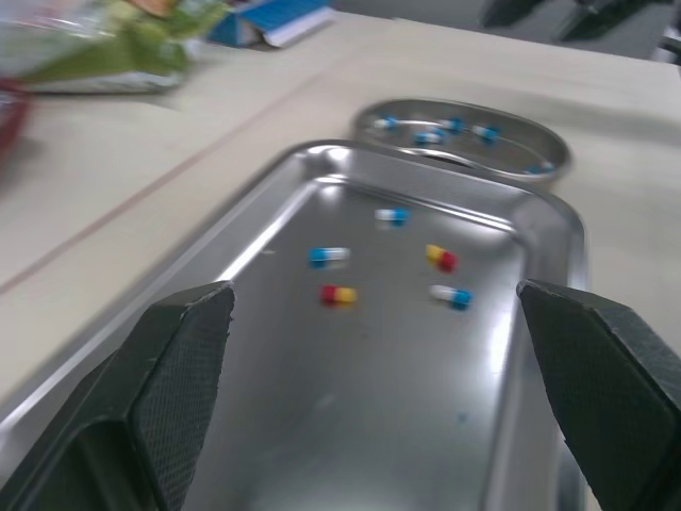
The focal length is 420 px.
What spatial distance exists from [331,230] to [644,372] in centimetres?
22.5

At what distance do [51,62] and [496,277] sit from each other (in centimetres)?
41.0

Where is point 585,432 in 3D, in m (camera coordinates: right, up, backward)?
(0.043, -0.030, -0.073)

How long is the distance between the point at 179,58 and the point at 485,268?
0.376 meters

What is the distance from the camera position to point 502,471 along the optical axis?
161 mm

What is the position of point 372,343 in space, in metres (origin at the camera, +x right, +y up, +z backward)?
(0.015, -0.042, -0.212)

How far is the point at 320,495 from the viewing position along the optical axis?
0.159 metres

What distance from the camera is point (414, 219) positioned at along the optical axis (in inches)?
11.39

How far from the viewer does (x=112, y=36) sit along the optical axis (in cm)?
36.8

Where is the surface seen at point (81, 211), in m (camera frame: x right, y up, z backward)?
(-0.178, 0.034, -0.281)

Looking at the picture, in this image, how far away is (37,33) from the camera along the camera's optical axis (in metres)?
0.348

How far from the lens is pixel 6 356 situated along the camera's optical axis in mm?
194

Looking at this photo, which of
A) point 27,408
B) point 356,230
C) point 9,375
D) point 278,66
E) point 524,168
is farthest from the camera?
point 278,66

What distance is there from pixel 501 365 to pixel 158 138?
32.5cm

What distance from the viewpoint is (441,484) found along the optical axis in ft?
0.534

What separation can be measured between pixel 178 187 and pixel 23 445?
19.4 cm

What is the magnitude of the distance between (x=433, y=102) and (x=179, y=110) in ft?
0.804

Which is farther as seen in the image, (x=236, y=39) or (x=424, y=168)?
(x=236, y=39)

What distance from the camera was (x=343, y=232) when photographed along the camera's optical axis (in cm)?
27.6

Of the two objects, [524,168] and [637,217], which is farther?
[524,168]

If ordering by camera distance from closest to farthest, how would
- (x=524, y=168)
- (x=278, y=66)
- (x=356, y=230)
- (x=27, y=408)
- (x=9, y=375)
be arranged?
(x=27, y=408) → (x=9, y=375) → (x=356, y=230) → (x=524, y=168) → (x=278, y=66)

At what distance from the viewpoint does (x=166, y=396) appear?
65 millimetres

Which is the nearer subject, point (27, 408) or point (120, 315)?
point (27, 408)
